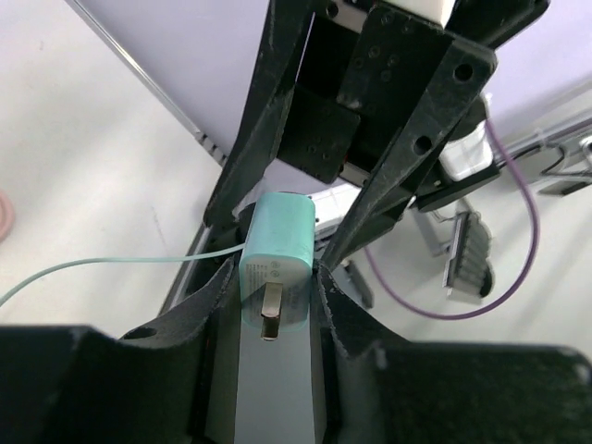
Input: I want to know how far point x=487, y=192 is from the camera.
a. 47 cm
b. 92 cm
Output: b
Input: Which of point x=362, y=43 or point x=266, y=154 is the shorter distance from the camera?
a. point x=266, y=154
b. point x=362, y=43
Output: b
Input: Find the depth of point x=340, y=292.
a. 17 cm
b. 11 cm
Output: b
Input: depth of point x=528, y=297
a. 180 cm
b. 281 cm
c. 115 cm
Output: c
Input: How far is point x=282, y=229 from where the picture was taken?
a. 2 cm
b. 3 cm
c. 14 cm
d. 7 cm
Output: c
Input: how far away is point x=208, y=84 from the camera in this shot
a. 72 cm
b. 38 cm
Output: a
